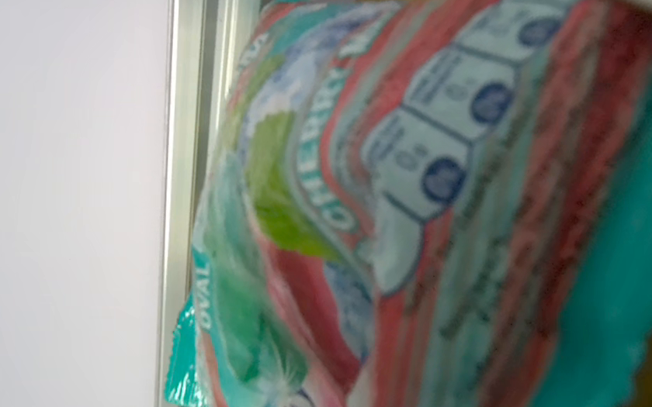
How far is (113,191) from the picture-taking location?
233mm

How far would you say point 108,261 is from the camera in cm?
24.9

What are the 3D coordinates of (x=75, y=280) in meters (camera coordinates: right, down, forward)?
(-0.108, 0.031, 0.250)

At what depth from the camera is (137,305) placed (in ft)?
0.870

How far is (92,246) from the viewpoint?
0.243 m

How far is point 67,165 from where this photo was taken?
223 mm

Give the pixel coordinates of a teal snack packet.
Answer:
[448, 219]

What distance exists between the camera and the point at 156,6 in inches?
7.80

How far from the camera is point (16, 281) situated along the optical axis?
245 millimetres

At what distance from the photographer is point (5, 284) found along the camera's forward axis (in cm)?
24.4

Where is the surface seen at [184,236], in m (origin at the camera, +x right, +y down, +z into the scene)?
(-0.057, 0.012, 0.228)

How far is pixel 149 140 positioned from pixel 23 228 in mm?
62
